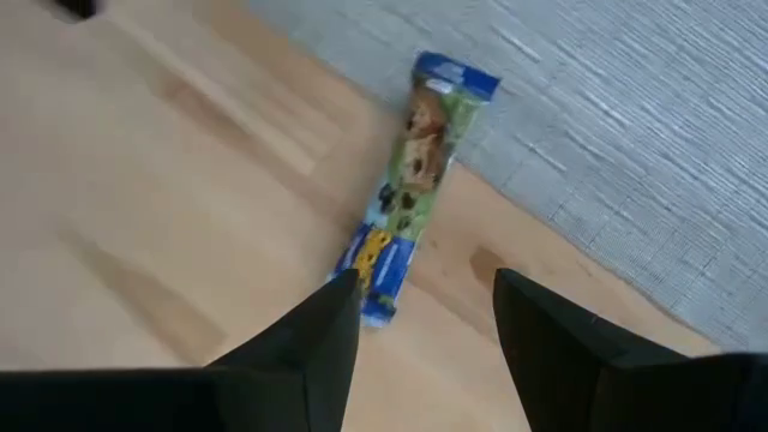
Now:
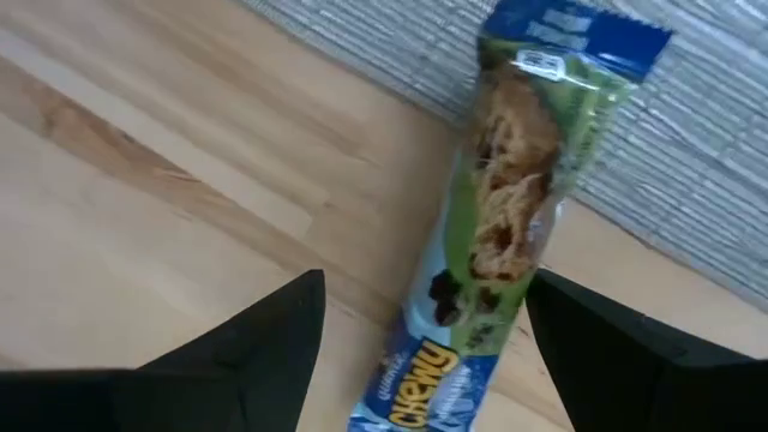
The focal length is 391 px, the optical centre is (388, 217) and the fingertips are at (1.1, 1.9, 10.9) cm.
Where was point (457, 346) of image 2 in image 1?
[391, 228]
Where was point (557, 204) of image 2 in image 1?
[446, 154]
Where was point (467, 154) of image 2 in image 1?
[402, 123]
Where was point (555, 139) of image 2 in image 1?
[445, 120]
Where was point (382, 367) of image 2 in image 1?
[346, 245]
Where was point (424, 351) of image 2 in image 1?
[372, 232]
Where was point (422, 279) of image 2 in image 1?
[375, 190]
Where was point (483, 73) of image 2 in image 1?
[413, 88]
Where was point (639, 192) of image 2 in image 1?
[495, 162]
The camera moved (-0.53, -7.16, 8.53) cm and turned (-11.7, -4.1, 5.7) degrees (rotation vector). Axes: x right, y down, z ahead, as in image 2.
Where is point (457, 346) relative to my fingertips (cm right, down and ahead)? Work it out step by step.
Same point in image 1: (391, 228)
Lens distortion: small
Corrected for the turn = (391, 228) rotated by (11.7, 4.1, -5.7) degrees = (416, 146)
Disparity in y = 146 - 346 = -200 px
Pixels from centre = 146 - 217 = -71 px
Depth = (focal length × move down - pixels from centre × move ahead) / disparity = (391 × (-7.16) - (-71) × 8.53) / (-200) = (-2799.56 - (-605.63)) / (-200) = -2193.93 / (-200) = 11.0 cm
Right of the camera = (x - centre x) × depth / focal length = (457 - 388) × 11.0 / 391 = 1.9 cm
Down from the camera = (y - centre y) × depth / focal length = (346 - 217) × 11.0 / 391 = 3.6 cm
From the fingertips = (right, down, depth) - fingertips = (1.9, 3.6, 11.0) - (1.1, 1.9, 10.9) = (0.8, 1.7, 0.1) cm
Between the fingers? maybe
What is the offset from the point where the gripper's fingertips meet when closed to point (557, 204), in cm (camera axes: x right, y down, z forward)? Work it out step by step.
Same point in image 1: (446, 154)
Lens distortion: small
Corrected for the turn = (446, 154) rotated by (11.7, 4.1, -5.7) degrees = (468, 59)
Disparity in y = 59 - 204 = -145 px
Pixels from centre = 59 - 217 = -158 px
Depth = (focal length × move down - pixels from centre × move ahead) / disparity = (391 × (-7.16) - (-158) × 8.53) / (-145) = (-2799.56 - (-1347.74)) / (-145) = -1451.82 / (-145) = 10.0 cm
Right of the camera = (x - centre x) × depth / focal length = (557 - 388) × 10.0 / 391 = 4.3 cm
Down from the camera = (y - centre y) × depth / focal length = (204 - 217) × 10.0 / 391 = -0.3 cm
From the fingertips = (right, down, depth) - fingertips = (4.3, -0.3, 10.0) - (1.1, 1.9, 10.9) = (3.2, -2.2, -0.9) cm
Between the fingers? no
